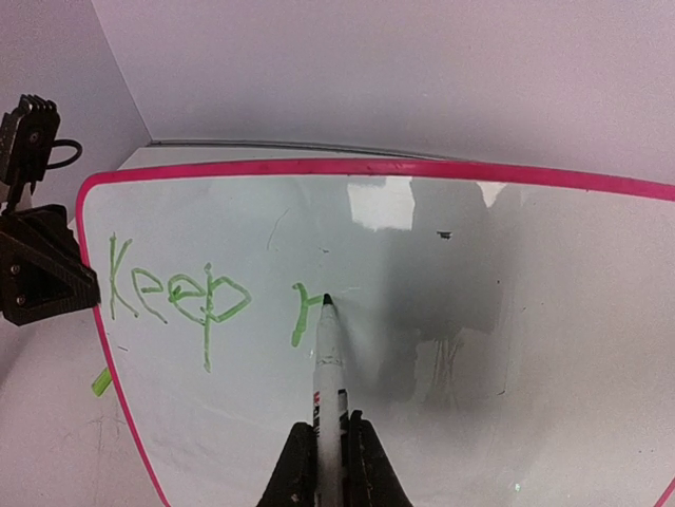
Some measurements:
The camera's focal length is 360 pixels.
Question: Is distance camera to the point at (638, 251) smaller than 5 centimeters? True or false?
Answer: False

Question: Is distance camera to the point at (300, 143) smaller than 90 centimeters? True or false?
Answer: True

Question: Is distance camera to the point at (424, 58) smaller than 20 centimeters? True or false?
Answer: False

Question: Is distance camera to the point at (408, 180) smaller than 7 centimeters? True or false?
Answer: False

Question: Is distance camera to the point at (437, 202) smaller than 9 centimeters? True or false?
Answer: False

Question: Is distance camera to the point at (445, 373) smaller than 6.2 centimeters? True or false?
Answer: False

